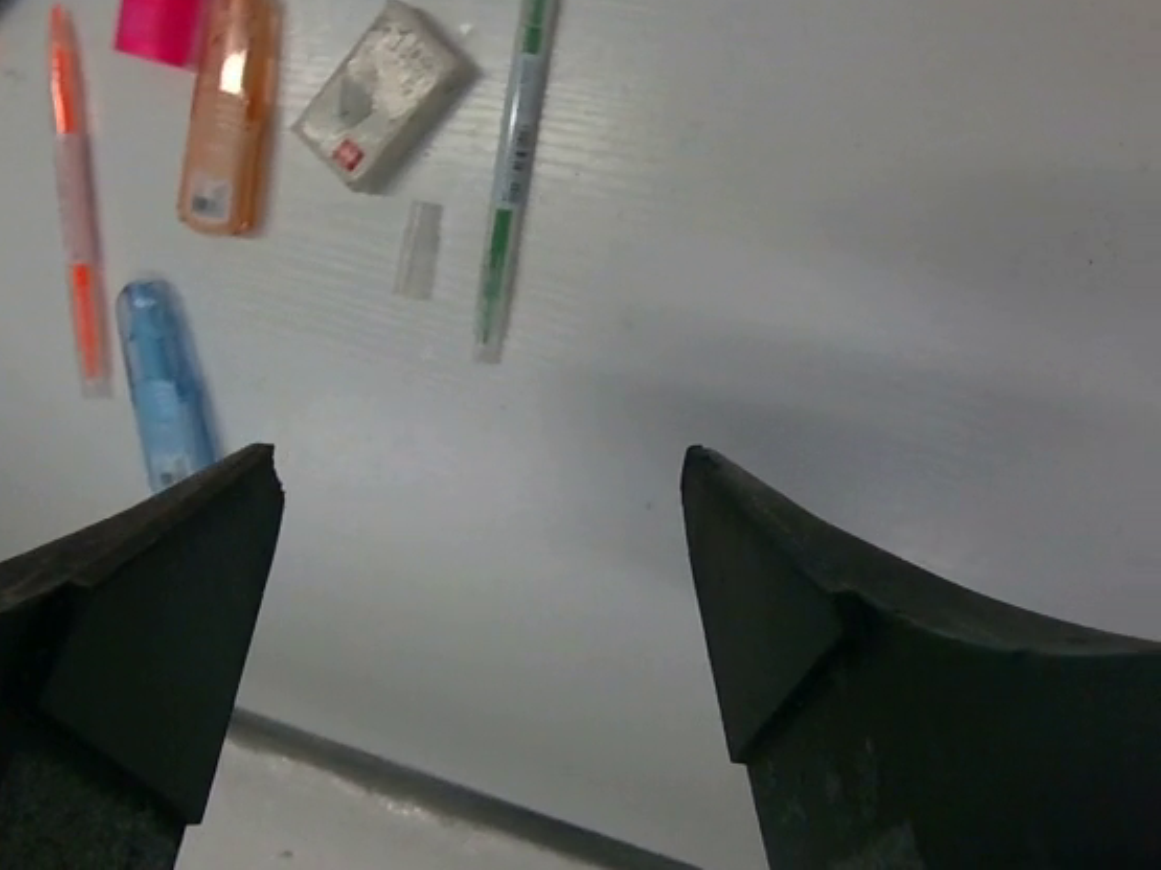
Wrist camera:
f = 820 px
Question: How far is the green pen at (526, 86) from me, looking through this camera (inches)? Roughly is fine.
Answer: 10 inches

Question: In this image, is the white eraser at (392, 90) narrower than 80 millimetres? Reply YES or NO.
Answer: YES

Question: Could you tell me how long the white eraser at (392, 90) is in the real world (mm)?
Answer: 54 millimetres

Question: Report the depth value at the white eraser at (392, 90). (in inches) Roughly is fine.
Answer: 10 inches

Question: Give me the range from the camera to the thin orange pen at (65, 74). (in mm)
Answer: 297 millimetres

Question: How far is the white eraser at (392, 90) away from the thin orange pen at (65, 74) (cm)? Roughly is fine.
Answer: 13 centimetres

